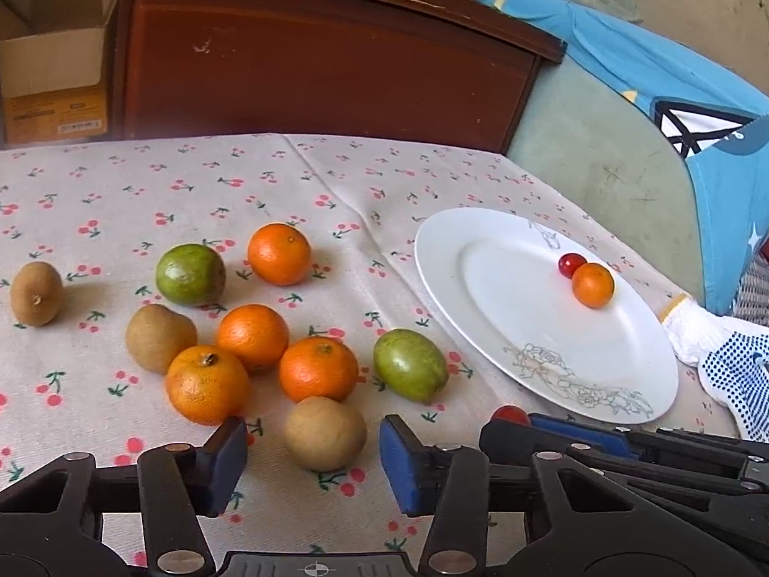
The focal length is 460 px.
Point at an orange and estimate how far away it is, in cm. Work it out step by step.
Pixel: (315, 366)
Edge pixels: (278, 369), (358, 368)
Span in pixels = sqrt((358 - 278)^2 + (369 - 368)^2) = 80 px
Real span: about 3.1 cm
Distance from the camera = focal length * real span / span in pixels = 460 * 3.1 / 80 = 17.8 cm
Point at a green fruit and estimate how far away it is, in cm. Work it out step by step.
Pixel: (411, 366)
Edge pixels: (382, 336), (438, 392)
Span in pixels = sqrt((438 - 382)^2 + (392 - 336)^2) = 79 px
Real span: about 3.5 cm
Distance from the camera = focal length * real span / span in pixels = 460 * 3.5 / 79 = 20.4 cm
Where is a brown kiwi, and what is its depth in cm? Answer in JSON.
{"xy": [36, 290], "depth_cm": 17.3}
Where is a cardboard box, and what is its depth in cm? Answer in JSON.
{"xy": [53, 58], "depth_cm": 38.4}
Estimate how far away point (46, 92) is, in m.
0.416
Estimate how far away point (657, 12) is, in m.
0.766
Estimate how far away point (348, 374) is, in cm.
18.0
